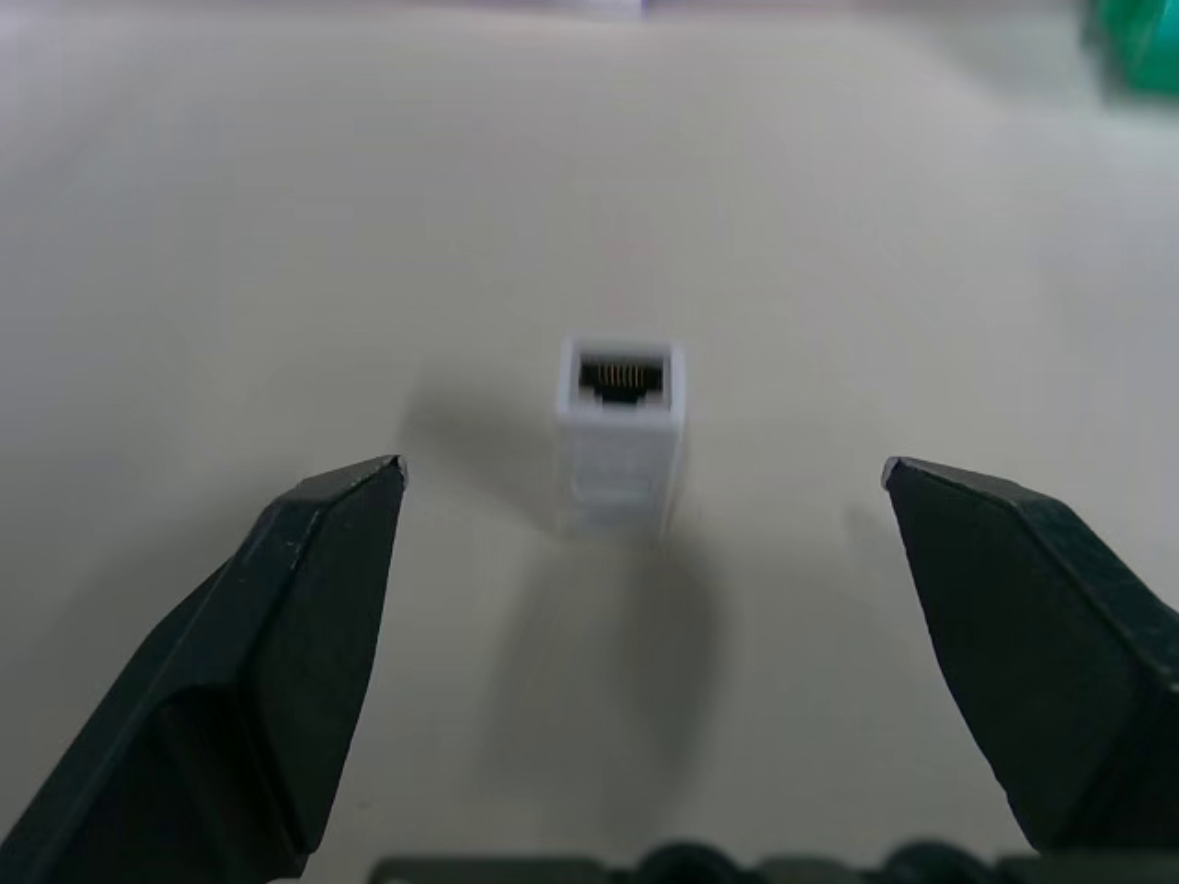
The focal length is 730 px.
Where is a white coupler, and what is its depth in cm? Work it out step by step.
Location: (621, 433)
Opposite edges: (614, 529), (626, 342)
Apparent size = sqrt((626 - 614)^2 + (529 - 342)^2) = 187 px
Real size: about 3.5 cm
Depth = focal length * real size / apparent size = 730 * 3.5 / 187 = 13.7 cm
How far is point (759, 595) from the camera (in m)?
0.119
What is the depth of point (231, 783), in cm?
6.3
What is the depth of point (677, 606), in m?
0.120
